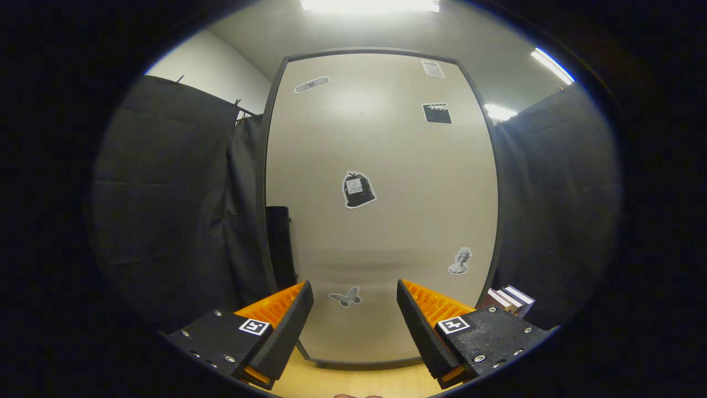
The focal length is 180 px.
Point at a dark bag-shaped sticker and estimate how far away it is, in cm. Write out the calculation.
Position in the image: (357, 188)
Opposite edges: (343, 193), (370, 183)
Size in the image = √((370 - 343)² + (193 - 183)²) = 29 px
Real size ≈ 3.7 cm
Distance from the camera = focal length · real size / size in the image = 180 · 3.7 / 29 = 23.0 cm
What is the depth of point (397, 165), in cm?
22.0
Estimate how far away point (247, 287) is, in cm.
85.7
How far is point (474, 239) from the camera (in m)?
0.22
